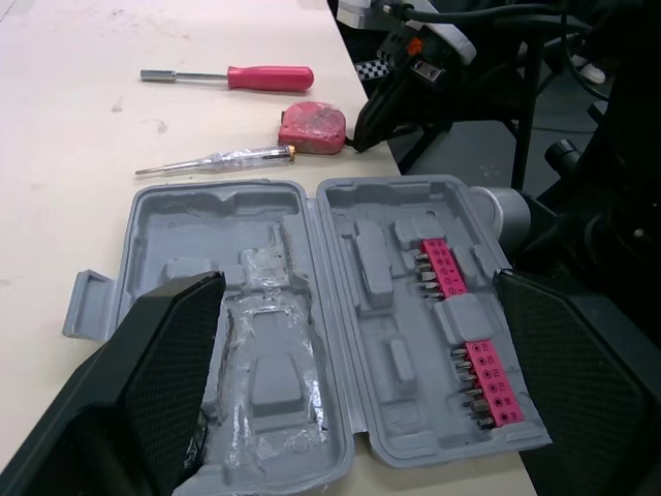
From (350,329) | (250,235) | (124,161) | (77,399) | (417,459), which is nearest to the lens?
(77,399)

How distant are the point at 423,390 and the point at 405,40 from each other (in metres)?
0.252

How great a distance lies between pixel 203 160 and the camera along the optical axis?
34.6 centimetres

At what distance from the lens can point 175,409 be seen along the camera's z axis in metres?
0.071

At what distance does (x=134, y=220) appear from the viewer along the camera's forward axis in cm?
26.8

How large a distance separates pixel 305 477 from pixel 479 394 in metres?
0.103

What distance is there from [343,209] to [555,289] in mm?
232

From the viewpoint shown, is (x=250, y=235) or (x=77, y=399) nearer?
(x=77, y=399)

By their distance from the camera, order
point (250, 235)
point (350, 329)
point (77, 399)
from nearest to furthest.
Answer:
1. point (77, 399)
2. point (350, 329)
3. point (250, 235)

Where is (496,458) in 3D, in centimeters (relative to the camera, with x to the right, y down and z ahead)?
(8.9, 11.0, 21.0)

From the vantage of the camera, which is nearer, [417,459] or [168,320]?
[168,320]

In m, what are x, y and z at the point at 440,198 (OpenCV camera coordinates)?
(0.089, -0.040, 0.318)

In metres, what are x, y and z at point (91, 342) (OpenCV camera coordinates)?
(-0.143, 0.056, 0.243)

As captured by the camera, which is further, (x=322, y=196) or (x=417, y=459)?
(x=322, y=196)

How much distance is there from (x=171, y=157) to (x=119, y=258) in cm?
11.5

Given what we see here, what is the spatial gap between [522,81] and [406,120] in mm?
699

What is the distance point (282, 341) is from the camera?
23.8 centimetres

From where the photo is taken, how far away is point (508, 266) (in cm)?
27.3

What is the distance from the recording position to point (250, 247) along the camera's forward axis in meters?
0.285

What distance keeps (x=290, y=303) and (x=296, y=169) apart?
143mm

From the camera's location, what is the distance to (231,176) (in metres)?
0.344

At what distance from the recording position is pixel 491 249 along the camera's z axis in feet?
0.935

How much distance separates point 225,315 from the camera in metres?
0.242
